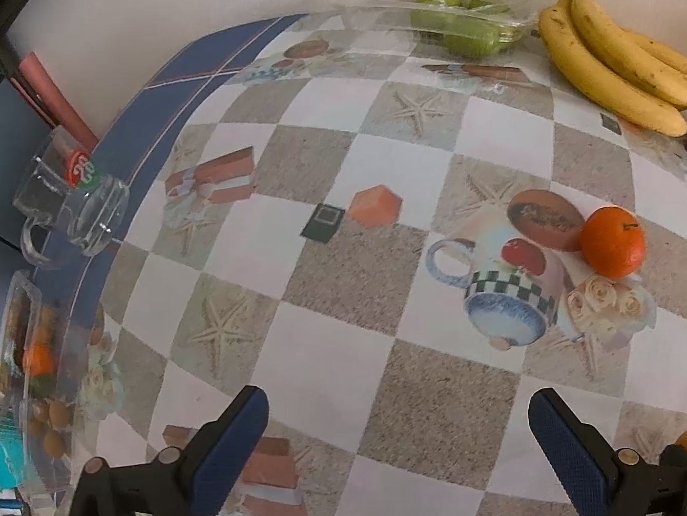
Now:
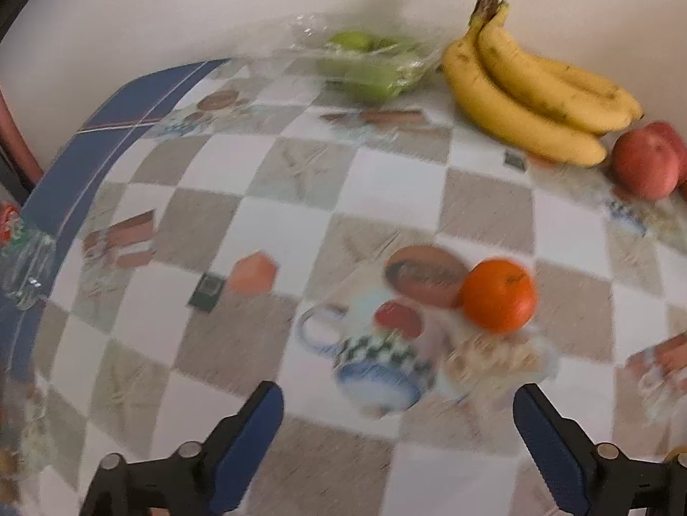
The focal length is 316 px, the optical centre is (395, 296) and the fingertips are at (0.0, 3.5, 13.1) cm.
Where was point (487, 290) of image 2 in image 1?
[607, 233]
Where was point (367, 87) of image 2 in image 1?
[471, 41]
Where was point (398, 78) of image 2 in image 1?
[500, 35]
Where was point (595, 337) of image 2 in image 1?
[684, 295]
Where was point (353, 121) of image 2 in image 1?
[457, 72]
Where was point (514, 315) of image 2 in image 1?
[628, 260]
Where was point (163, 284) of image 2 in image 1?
[270, 215]
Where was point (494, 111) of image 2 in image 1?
[590, 75]
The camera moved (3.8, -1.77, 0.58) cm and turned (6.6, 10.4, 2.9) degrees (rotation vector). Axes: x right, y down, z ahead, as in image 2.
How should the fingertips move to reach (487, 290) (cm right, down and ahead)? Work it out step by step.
In image 1: (607, 233)
Lens distortion: too large to triangulate
Depth ≈ 15.0 cm
Right of the camera = (x - centre x) · depth / focal length = (487 - 395) · 15.0 / 316 = 4.4 cm
Down from the camera = (y - centre y) · depth / focal length = (290 - 296) · 15.0 / 316 = -0.3 cm
From the fingertips = (right, down, depth) - fingertips = (4.4, -0.3, 15.0) - (0.0, 3.5, 13.1) = (4.4, -3.8, 1.9) cm
Between the fingers? no
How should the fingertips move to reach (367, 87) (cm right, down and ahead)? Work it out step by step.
In image 1: (471, 41)
Lens distortion: too large to triangulate
Depth ≈ 22.9 cm
Right of the camera ≈ -2.5 cm
Down from the camera ≈ -18.0 cm
From the fingertips = (right, down, depth) - fingertips = (-2.5, -18.0, 22.9) - (0.0, 3.5, 13.1) = (-2.5, -21.5, 9.8) cm
Between the fingers? no
